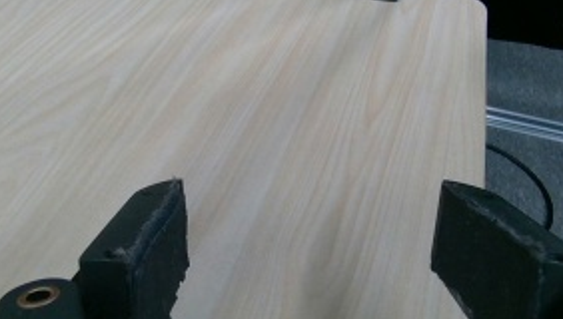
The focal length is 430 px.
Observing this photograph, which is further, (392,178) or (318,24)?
(318,24)

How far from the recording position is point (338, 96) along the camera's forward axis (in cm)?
27.8

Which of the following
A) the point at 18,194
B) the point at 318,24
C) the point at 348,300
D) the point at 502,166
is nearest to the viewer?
the point at 348,300

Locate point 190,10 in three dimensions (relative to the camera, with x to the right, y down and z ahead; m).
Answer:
(-0.072, -0.117, 0.346)

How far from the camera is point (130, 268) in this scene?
68 mm

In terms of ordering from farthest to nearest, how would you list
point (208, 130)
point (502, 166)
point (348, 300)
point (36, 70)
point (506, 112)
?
1. point (506, 112)
2. point (502, 166)
3. point (36, 70)
4. point (208, 130)
5. point (348, 300)

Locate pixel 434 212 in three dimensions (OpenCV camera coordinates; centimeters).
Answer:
(7.6, 2.6, 21.6)

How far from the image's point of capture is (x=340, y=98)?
0.904ft

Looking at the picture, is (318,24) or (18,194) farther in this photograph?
(318,24)

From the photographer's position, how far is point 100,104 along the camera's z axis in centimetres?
26.3

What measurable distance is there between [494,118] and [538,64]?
0.381 metres

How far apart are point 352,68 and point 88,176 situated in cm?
18.2

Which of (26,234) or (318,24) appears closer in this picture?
(26,234)

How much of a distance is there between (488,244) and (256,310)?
11.5 centimetres

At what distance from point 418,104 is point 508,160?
1.040 metres

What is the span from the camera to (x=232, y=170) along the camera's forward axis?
0.752ft

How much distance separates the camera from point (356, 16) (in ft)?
1.146

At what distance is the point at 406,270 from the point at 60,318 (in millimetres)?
161

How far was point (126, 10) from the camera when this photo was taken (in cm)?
34.4

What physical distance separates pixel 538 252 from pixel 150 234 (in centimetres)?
6.6

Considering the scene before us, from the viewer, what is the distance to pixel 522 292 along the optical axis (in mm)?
72

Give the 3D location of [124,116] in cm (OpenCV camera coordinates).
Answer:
(-9.3, -2.5, 25.6)

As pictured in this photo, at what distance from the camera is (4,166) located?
0.225m
